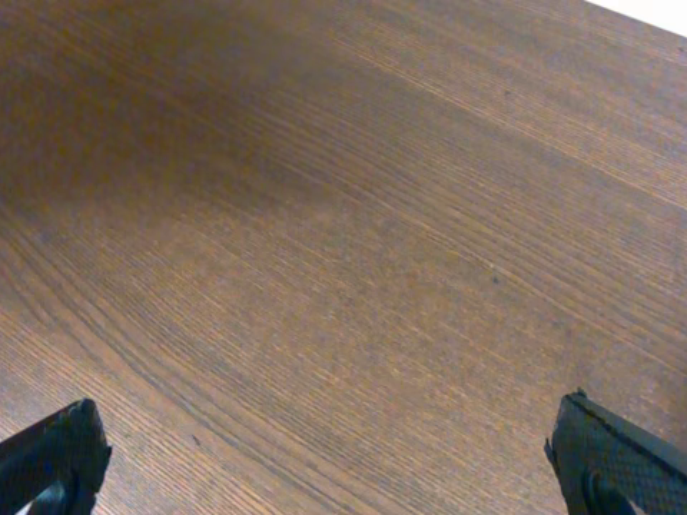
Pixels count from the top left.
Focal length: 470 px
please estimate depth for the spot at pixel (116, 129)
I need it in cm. 33.8
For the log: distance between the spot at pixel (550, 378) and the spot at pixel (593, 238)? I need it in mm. 97
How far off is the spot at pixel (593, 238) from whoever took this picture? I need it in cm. 29.9
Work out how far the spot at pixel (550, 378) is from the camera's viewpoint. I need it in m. 0.265
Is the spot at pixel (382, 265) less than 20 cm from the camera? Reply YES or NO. NO
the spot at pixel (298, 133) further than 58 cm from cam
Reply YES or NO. NO
